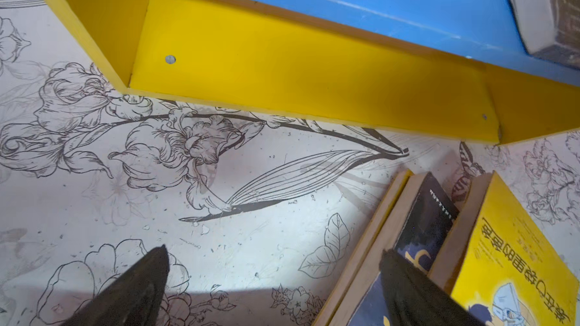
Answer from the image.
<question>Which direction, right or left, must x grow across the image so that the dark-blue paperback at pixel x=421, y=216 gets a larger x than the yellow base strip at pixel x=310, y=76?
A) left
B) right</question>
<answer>B) right</answer>
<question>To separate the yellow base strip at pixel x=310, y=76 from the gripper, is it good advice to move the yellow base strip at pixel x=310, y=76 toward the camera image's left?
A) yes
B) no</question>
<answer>B) no</answer>
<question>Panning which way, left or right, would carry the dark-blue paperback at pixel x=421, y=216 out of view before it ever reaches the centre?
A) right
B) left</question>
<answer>B) left</answer>
